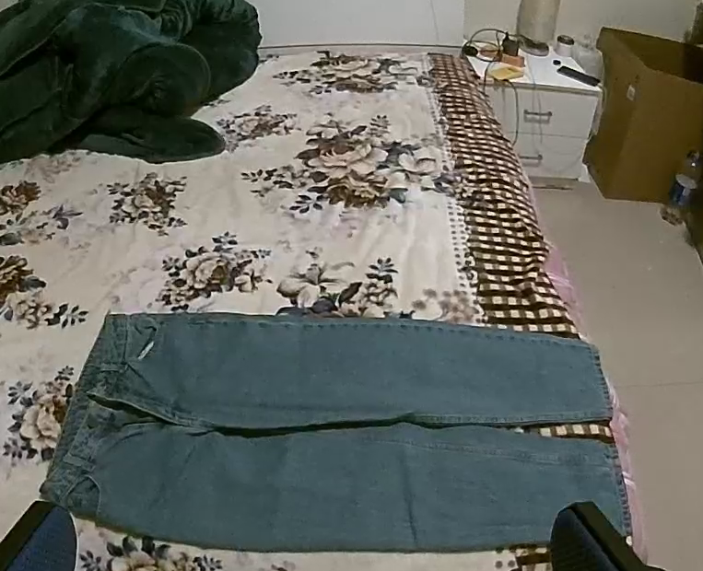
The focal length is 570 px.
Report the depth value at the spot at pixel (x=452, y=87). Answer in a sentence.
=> The spot at pixel (x=452, y=87) has a depth from the camera of 1.73 m.
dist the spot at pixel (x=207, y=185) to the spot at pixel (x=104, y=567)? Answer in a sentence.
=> The segment joining the spot at pixel (x=207, y=185) and the spot at pixel (x=104, y=567) has a length of 0.88 m.
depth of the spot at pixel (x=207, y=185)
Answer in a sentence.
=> The distance between the lens and the spot at pixel (x=207, y=185) is 1.28 m.
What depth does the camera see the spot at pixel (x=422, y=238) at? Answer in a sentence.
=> The spot at pixel (x=422, y=238) has a depth from the camera of 1.14 m.
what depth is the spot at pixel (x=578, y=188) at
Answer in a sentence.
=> The distance between the lens and the spot at pixel (x=578, y=188) is 2.27 m.
